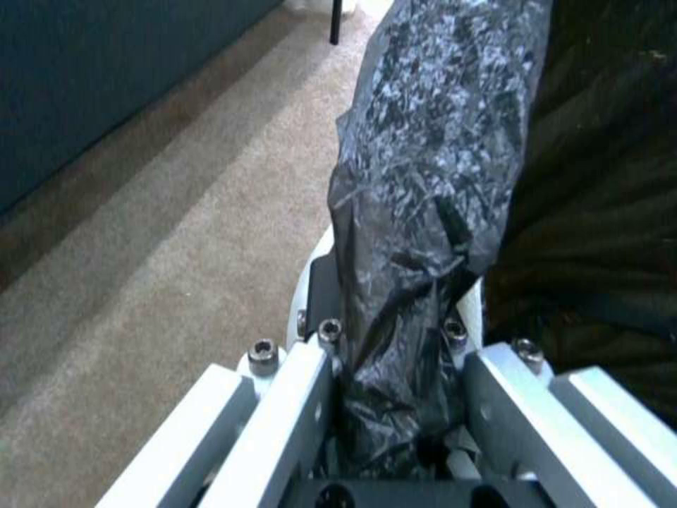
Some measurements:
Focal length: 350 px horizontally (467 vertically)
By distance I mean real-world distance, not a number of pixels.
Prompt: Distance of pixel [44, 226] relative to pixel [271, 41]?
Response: 602 millimeters.

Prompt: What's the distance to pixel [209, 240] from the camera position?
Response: 573 millimeters.

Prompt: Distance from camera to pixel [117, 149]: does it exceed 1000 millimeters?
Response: No.

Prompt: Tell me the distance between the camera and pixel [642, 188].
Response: 174 millimeters.

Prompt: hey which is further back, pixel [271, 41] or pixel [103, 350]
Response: Pixel [271, 41].

